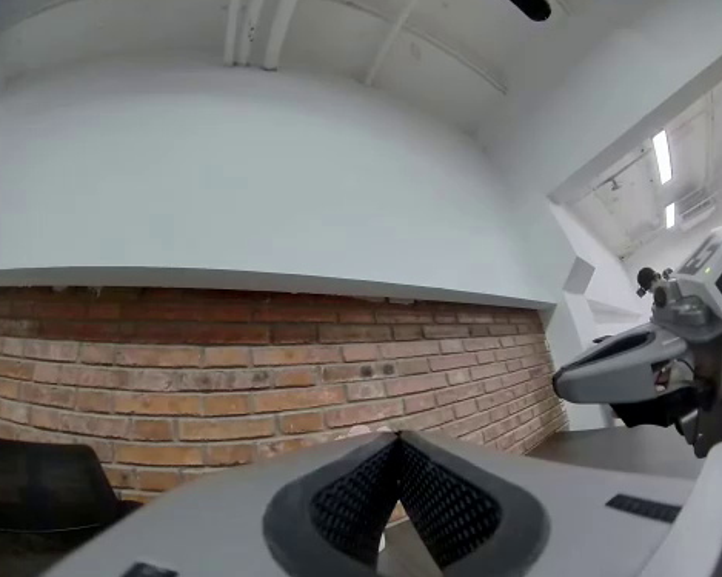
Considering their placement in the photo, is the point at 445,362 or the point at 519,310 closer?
the point at 445,362

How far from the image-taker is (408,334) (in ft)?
2.51

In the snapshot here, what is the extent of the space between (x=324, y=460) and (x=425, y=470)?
0.138 ft

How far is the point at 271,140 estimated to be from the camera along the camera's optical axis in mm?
782

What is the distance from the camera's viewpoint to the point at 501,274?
91.8 centimetres

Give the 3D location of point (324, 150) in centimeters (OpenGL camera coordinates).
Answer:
(-15.4, 54.3, -86.0)

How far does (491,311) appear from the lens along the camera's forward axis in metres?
0.99

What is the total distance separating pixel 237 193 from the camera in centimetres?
62.3

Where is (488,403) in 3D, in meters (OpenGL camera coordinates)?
(0.482, -0.441, -0.737)

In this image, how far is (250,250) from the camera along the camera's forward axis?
1.822 feet

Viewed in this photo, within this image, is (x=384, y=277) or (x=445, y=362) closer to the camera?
(x=384, y=277)

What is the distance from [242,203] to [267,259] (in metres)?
0.20

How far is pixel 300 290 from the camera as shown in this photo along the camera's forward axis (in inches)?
25.31

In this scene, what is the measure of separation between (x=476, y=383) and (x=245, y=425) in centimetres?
77.2

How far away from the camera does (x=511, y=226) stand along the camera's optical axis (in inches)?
47.97

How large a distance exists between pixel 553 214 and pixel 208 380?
1.75m

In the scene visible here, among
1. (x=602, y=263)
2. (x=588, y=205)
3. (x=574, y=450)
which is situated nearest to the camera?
(x=574, y=450)

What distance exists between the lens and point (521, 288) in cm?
94.2

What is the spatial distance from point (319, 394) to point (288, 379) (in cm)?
9.0

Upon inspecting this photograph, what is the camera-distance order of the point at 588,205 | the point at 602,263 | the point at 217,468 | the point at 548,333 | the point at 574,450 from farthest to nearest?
the point at 588,205 > the point at 602,263 > the point at 548,333 > the point at 574,450 > the point at 217,468

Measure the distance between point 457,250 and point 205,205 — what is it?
0.85m

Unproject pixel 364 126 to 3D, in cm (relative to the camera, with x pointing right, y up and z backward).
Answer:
(-0.5, 82.4, -107.8)

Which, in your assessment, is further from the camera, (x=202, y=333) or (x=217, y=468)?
(x=202, y=333)
